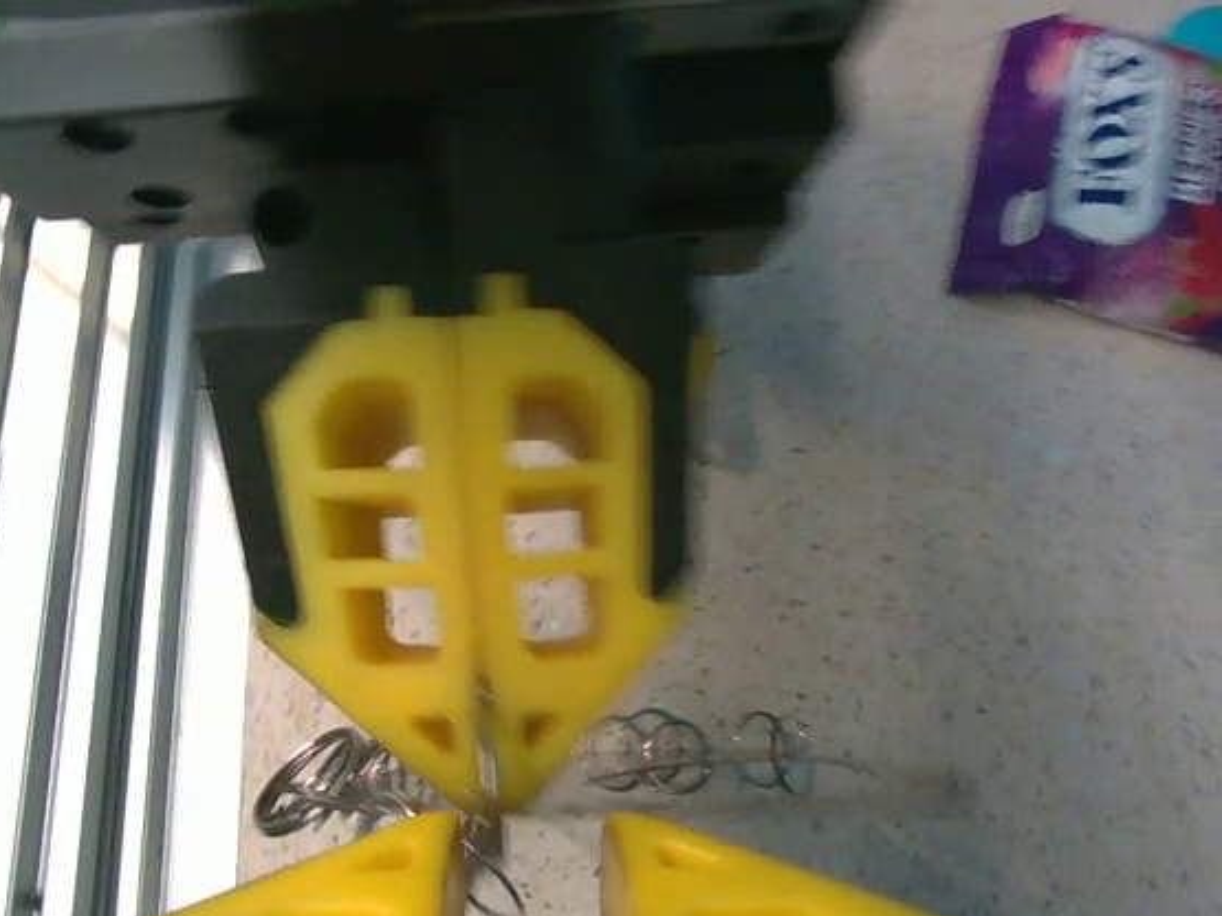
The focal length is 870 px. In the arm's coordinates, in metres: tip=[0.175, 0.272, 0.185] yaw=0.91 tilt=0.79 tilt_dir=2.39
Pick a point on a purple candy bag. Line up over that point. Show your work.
Purple candy bag: at (1093, 203)
Going straight down, the gripper lands at: (482, 838)
Offset right in the picture ≈ 0.219 m
Offset up in the picture ≈ 0.216 m
Picture right, in the arm's axes = (cos(yaw), sin(yaw)) = (cos(0.91), sin(0.91)) = (0.614, 0.790)
Picture up, in the arm's axes = (-sin(yaw), cos(yaw)) = (-0.790, 0.614)
Move = offset right · picture right + offset up · picture up = 0.219 · (0.614, 0.790) + 0.216 · (-0.790, 0.614) = (-0.036, 0.306) m
New position = tip + move = (0.175, 0.272) + (-0.036, 0.306) = (0.139, 0.578) m
Distance to move = √((-0.036)² + 0.306²) = 0.308 m
Lined up before the move (within 0.02 m)? 0.308 ≥ 0.02, so no
